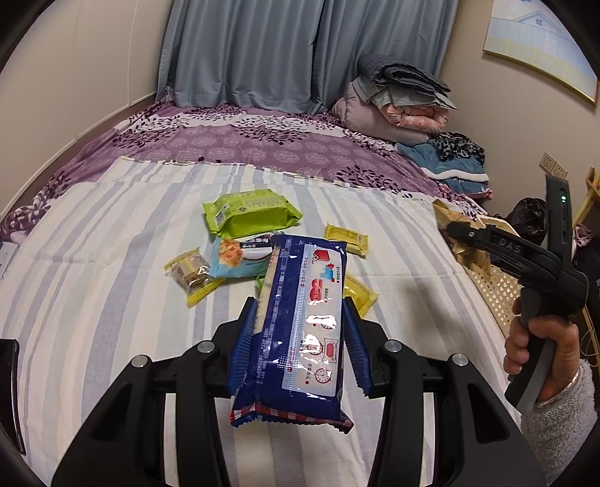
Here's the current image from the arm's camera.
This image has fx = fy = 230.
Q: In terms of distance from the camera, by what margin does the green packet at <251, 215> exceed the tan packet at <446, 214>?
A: by 4.2 inches
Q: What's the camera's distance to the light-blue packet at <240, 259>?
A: It's 10.3 inches away.
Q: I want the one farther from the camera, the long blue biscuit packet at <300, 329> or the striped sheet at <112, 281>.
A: That would be the striped sheet.
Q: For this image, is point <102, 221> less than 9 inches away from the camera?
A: no
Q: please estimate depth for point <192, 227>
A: It's roughly 13.2 inches from the lens.
